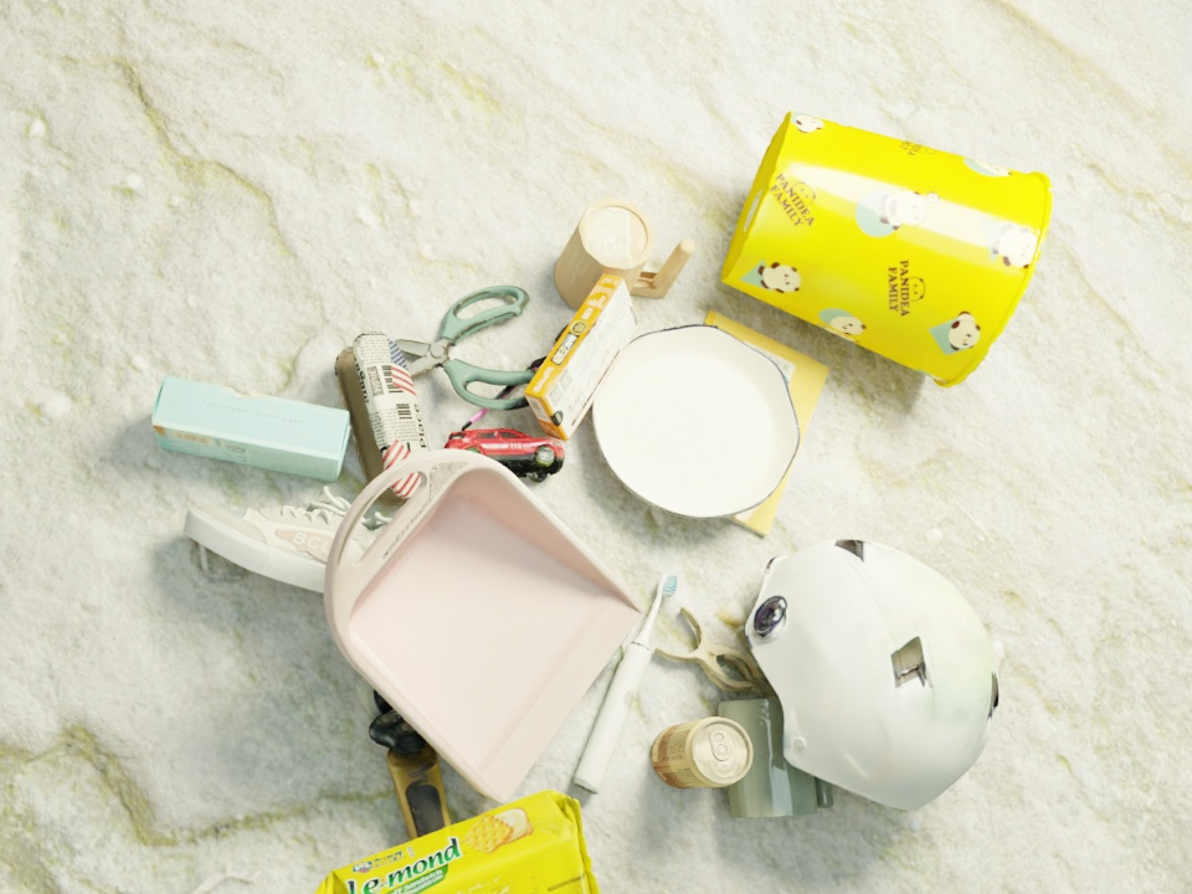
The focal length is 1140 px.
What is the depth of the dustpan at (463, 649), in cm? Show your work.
Endpoints: (358, 494), (573, 710)
True size ≈ 25.2 cm
Size in the image = √((573 − 358)² + (710 − 494)²) = 305 px
Depth = focal length × true size ÷ size in the image = 1140 × 25.2 ÷ 305 = 94.2 cm
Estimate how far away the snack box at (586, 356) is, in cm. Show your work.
Endpoints: (629, 290), (540, 424)
True size ≈ 15.5 cm
Size in the image = √((629 − 540)² + (424 − 290)²) = 161 px
Depth = focal length × true size ÷ size in the image = 1140 × 15.5 ÷ 161 = 109.8 cm
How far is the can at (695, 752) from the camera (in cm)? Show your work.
Endpoints: (650, 752), (753, 752)
True size ≈ 9.2 cm
Size in the image = 753 − 650 = 103 px
Depth = focal length × true size ÷ size in the image = 1140 × 9.2 ÷ 103 = 101.8 cm
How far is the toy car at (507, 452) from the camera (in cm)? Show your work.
Endpoints: (451, 434), (563, 466)
True size ≈ 11.3 cm
Size in the image = √((563 − 451)² + (466 − 434)²) = 116 px
Depth = focal length × true size ÷ size in the image = 1140 × 11.3 ÷ 116 = 111.1 cm
